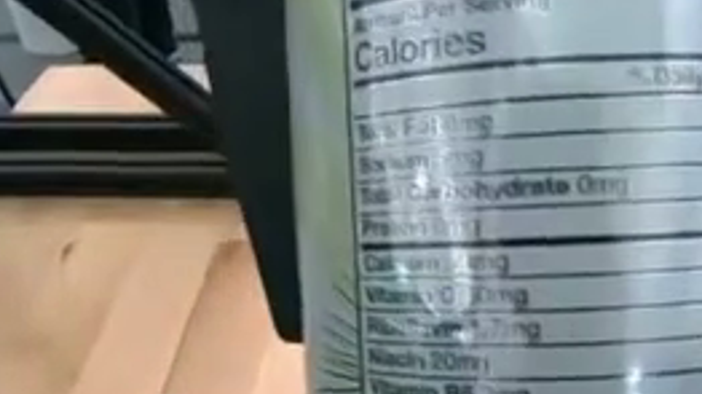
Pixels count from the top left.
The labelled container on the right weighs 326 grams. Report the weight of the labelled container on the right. The labelled container weighs 326 grams.
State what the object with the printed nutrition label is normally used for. It is normally used to hold a drink.
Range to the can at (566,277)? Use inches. About 2.9 inches.
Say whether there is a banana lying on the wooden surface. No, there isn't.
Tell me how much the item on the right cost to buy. The photo doesn't show what it cost, so I can't tell.
